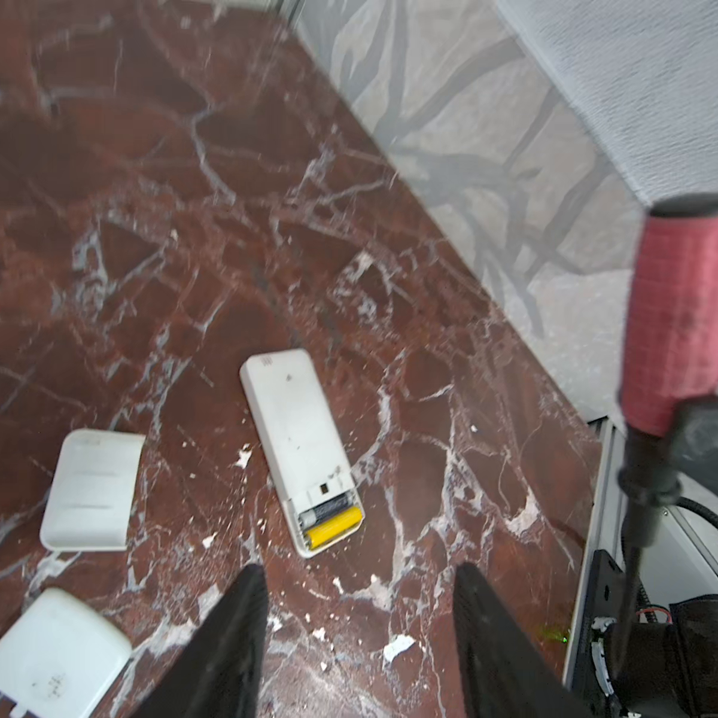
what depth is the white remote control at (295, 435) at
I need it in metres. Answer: Depth: 0.274 m.
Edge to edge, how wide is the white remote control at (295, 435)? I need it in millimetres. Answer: My estimate is 54 mm.
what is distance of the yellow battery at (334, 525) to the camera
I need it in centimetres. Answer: The yellow battery at (334, 525) sits about 27.0 cm away.
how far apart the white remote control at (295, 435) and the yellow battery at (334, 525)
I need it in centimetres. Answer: About 6.2 cm, straight-line.
